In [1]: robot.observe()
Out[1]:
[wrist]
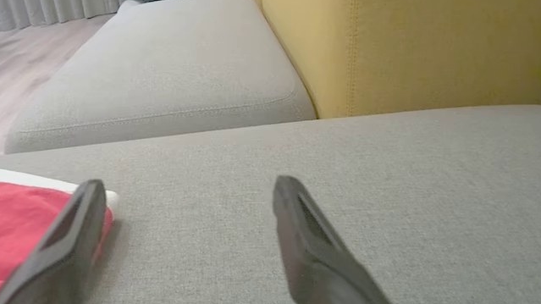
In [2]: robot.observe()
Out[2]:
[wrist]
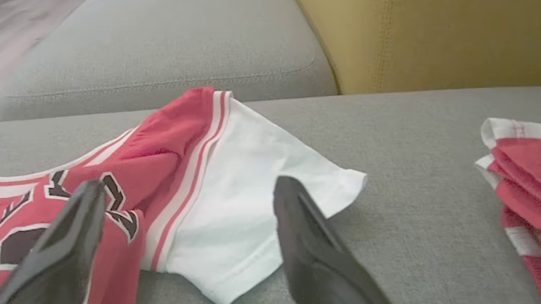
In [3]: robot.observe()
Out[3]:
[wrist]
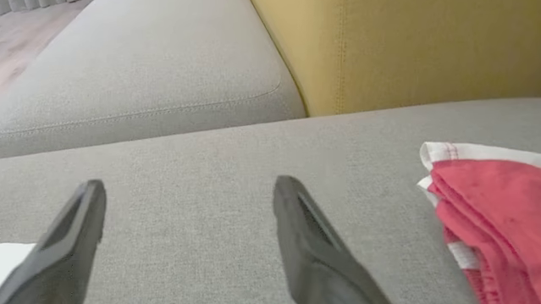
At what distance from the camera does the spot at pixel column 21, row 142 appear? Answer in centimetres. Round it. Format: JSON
{"estimate_cm": 60}
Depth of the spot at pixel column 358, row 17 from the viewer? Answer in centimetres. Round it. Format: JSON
{"estimate_cm": 55}
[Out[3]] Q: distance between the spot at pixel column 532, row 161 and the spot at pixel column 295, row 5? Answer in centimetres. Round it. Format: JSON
{"estimate_cm": 49}
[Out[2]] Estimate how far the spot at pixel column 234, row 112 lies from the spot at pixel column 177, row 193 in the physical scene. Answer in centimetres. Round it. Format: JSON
{"estimate_cm": 8}
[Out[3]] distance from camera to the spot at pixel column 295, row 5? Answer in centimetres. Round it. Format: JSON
{"estimate_cm": 71}
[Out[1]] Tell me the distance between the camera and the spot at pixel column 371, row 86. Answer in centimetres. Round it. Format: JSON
{"estimate_cm": 65}
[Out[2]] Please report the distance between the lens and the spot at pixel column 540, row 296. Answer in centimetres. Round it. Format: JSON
{"estimate_cm": 25}
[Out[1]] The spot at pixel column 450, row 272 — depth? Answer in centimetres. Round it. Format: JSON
{"estimate_cm": 30}
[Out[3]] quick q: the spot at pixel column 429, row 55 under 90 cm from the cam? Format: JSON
{"estimate": true}
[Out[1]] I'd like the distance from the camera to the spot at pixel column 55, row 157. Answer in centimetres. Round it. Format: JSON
{"estimate_cm": 48}
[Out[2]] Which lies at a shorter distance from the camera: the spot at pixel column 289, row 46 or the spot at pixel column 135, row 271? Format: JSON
{"estimate": "spot at pixel column 135, row 271"}
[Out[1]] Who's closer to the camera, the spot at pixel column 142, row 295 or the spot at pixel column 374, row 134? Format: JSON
{"estimate": "spot at pixel column 142, row 295"}
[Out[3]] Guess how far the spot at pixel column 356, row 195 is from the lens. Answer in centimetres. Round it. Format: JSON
{"estimate_cm": 35}
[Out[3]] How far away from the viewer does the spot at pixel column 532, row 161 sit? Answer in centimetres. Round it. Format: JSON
{"estimate_cm": 31}
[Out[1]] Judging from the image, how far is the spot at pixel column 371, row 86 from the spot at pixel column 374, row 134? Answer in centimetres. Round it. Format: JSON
{"estimate_cm": 19}
